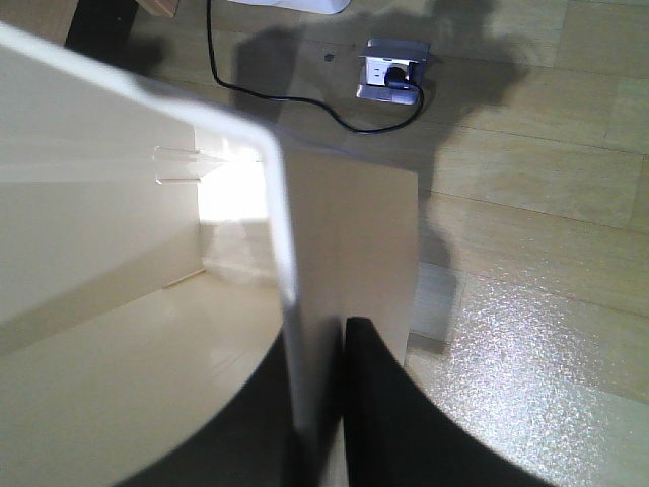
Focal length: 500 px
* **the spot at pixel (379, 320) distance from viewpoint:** 208 millimeters
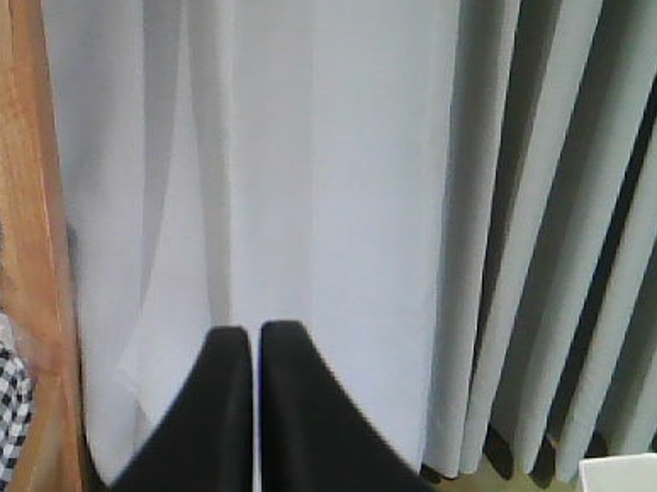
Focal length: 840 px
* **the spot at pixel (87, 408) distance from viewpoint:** 942 millimeters
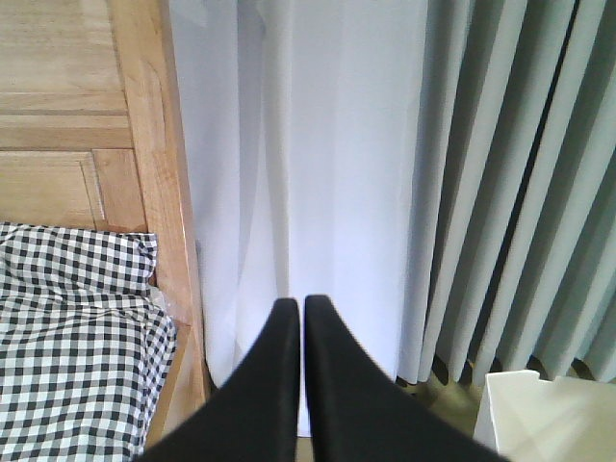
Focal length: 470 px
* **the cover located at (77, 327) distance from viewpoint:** 651 millimeters
